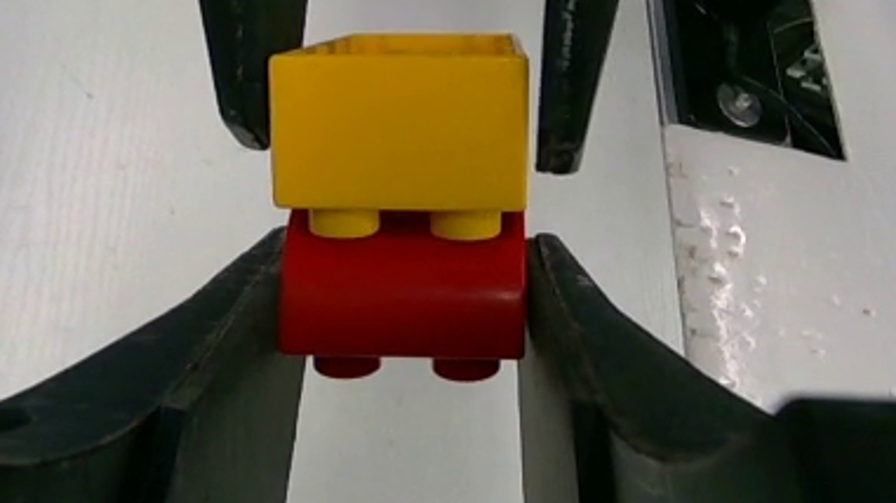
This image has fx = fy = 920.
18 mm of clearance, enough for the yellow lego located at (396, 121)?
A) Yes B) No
B) No
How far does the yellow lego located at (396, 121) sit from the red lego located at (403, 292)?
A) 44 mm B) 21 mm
B) 21 mm
